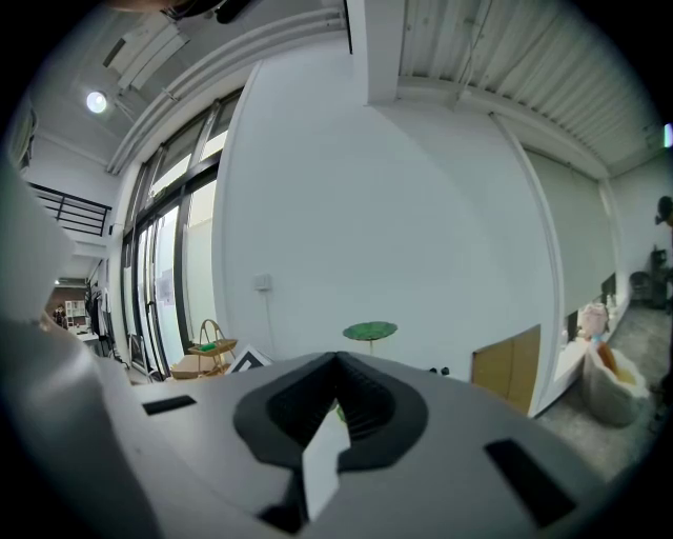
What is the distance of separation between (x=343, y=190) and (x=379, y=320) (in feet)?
2.264

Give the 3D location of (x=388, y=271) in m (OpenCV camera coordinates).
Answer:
(0.240, 0.000, 0.734)

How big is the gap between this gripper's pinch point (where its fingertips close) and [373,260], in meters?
0.671

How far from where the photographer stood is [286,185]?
0.831 metres

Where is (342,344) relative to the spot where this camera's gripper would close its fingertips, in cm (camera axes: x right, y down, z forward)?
(2.7, 31.0, 63.2)

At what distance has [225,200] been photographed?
0.889 m

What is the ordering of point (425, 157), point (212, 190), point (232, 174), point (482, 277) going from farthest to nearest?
point (212, 190) > point (232, 174) > point (425, 157) > point (482, 277)

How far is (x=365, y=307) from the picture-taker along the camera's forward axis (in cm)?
73.7

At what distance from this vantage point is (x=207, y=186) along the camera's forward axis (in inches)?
54.14

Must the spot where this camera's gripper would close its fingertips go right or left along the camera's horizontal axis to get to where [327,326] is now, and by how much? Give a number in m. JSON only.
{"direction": "left", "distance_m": 0.045}

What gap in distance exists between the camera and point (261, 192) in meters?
0.852

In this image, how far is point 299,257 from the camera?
0.793 m

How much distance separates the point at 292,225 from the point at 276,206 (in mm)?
168

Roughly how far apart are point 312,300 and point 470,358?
91.3 cm

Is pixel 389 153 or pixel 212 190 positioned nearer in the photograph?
pixel 389 153

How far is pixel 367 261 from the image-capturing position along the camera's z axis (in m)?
0.749

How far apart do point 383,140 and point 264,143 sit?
811 millimetres

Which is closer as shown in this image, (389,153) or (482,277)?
(482,277)

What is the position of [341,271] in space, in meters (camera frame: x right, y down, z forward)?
(0.015, 0.000, 0.762)

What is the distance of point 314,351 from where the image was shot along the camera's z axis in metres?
0.753

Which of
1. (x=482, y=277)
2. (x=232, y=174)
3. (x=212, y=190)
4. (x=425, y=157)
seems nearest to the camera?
(x=482, y=277)

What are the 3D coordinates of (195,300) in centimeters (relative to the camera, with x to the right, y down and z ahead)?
(-143.3, 29.5, 125.5)

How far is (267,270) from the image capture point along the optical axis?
0.812 meters

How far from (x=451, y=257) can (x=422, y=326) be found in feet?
1.238

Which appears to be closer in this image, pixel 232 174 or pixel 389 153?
pixel 389 153

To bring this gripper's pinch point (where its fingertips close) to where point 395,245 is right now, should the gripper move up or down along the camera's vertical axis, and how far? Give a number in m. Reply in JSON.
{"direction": "up", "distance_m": 0.176}

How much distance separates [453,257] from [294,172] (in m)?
0.995
